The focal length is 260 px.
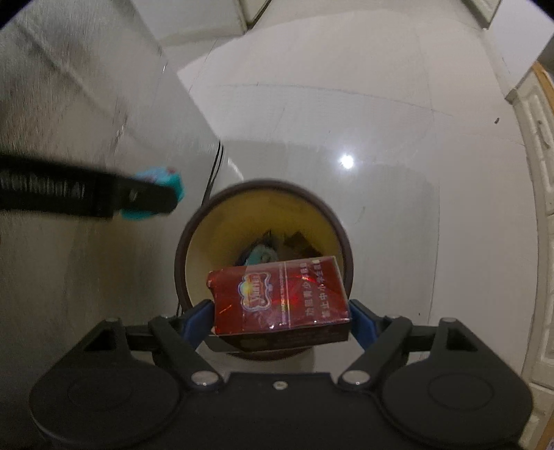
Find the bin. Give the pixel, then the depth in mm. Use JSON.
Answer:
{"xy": [266, 214], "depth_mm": 461}

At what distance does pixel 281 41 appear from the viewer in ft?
2.38

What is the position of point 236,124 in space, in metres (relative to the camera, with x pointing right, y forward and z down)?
(-0.133, 0.672, -0.330)

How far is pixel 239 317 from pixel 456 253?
61.6 cm

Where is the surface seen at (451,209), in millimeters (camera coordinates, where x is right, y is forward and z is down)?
(431, 559, -79)

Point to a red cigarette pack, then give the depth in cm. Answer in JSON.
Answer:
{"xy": [280, 301], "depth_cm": 12.7}

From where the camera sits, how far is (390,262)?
0.56 metres

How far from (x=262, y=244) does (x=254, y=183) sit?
0.659 feet

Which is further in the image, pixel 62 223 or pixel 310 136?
pixel 310 136

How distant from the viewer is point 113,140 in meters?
0.28

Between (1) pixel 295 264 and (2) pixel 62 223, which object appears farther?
(2) pixel 62 223

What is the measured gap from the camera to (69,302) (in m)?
0.24

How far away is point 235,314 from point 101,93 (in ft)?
1.05

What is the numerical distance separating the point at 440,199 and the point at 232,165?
0.55m

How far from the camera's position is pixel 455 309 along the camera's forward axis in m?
0.52

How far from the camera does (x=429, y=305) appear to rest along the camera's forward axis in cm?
52.9

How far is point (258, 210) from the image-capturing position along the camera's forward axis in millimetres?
437

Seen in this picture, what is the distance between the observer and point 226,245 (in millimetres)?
474

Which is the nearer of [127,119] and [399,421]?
[399,421]
